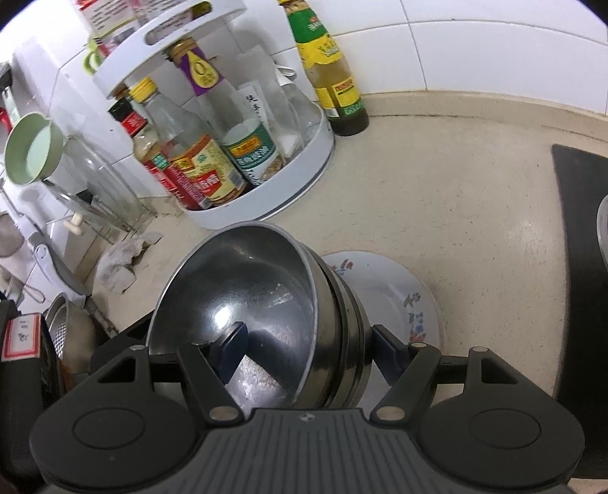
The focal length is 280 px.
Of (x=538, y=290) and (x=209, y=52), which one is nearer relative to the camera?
(x=538, y=290)

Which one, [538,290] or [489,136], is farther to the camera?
[489,136]

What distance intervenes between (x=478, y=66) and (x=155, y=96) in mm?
458

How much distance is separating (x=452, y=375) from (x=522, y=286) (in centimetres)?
20.5

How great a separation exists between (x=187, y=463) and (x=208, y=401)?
21 mm

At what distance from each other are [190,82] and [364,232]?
28.3 cm

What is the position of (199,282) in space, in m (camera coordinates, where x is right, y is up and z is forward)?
(-0.063, -0.011, 0.161)

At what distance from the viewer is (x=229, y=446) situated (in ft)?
0.150

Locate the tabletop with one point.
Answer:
[456, 209]

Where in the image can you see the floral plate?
(402, 300)

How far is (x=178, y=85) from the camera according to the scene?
15.90 inches

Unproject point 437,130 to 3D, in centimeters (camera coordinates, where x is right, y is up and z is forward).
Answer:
(20.8, 21.0, 37.8)

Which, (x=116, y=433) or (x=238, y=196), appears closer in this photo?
(x=116, y=433)

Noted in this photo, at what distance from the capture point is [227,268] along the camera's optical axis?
0.164m

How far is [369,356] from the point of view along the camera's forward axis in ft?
0.395

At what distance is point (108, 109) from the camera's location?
37.4 cm

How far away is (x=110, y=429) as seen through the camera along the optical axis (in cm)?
4.3

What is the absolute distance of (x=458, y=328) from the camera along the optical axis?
0.223 meters

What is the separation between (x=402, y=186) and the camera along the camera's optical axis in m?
0.344
